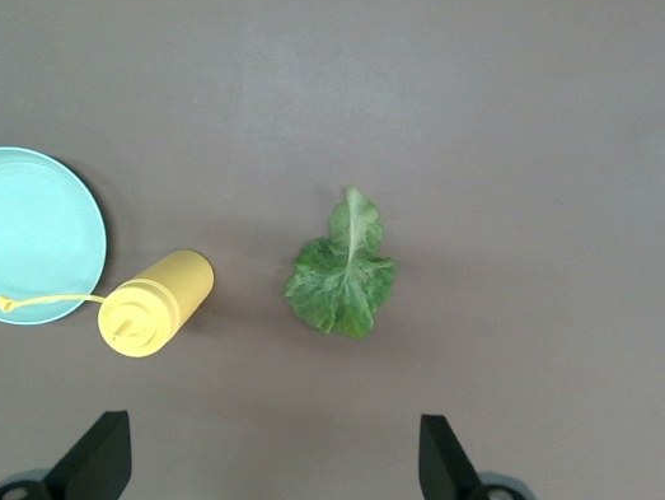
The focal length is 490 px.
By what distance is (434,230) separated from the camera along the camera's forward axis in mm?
563

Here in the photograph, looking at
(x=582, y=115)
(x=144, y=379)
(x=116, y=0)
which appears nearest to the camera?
(x=116, y=0)

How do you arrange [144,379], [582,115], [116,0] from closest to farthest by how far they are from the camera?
[116,0] < [582,115] < [144,379]

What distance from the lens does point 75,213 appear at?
542 mm

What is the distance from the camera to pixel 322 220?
557mm

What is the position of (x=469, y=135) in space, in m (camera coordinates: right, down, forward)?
(0.150, -0.125, 0.543)

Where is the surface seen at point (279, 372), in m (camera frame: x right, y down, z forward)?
(-0.065, 0.147, 0.590)

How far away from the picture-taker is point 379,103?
1.753 ft

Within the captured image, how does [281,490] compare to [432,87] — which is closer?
[432,87]

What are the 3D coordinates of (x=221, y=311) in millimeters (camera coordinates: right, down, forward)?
(-130, 72, 574)

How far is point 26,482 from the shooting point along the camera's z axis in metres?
0.11

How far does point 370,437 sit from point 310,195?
30.5cm

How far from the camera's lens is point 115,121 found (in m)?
0.53

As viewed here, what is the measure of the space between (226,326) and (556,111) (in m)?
0.44

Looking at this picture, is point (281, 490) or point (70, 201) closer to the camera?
point (70, 201)

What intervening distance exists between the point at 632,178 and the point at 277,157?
1.296 feet

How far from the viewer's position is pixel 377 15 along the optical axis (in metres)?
0.52

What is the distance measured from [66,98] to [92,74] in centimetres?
3.9

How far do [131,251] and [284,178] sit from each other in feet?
0.64

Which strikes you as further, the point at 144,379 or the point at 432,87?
the point at 144,379

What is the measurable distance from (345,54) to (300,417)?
1.394ft

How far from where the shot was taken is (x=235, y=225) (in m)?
0.56

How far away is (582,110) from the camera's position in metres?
0.54
